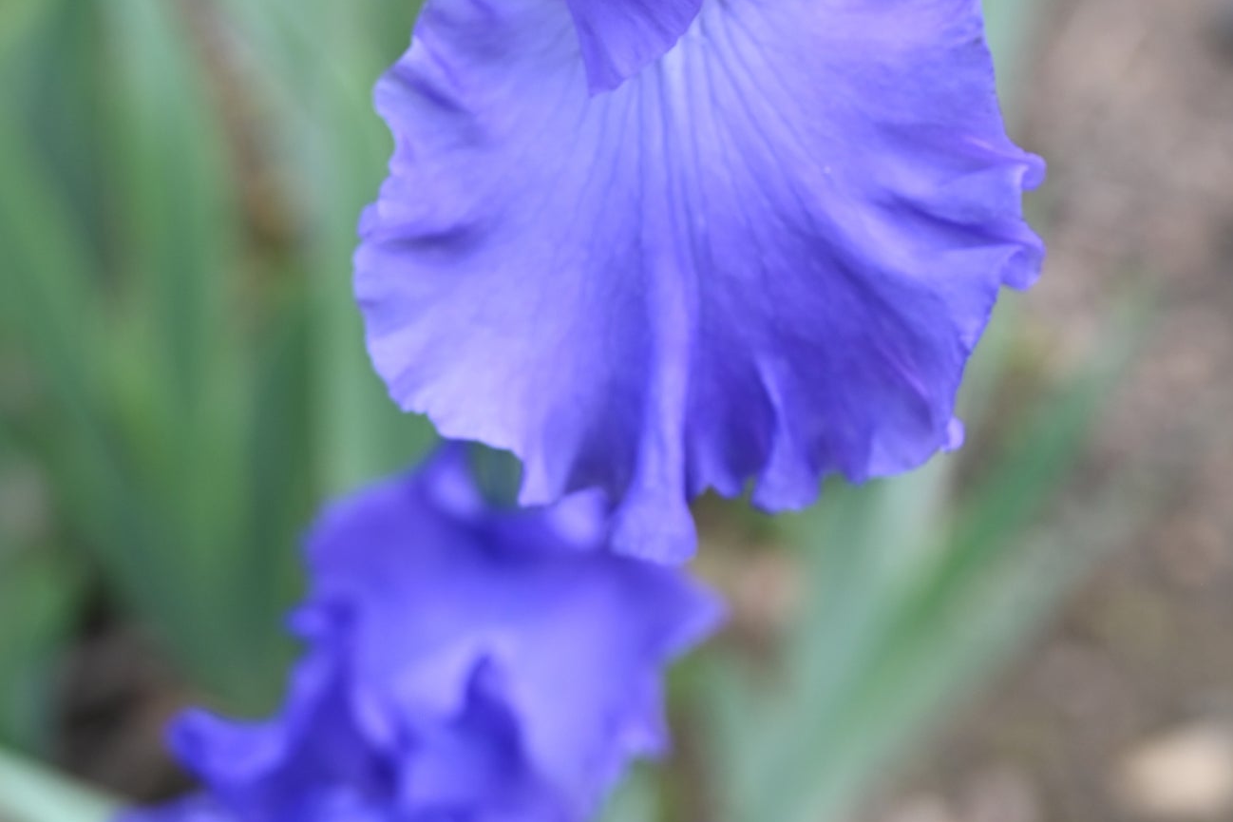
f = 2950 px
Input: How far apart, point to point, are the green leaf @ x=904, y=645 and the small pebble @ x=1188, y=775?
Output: Approximately 17.3 cm.
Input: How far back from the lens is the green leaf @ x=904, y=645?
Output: I'd estimate 51.5 cm.
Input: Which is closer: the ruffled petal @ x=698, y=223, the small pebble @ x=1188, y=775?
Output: Should be the ruffled petal.
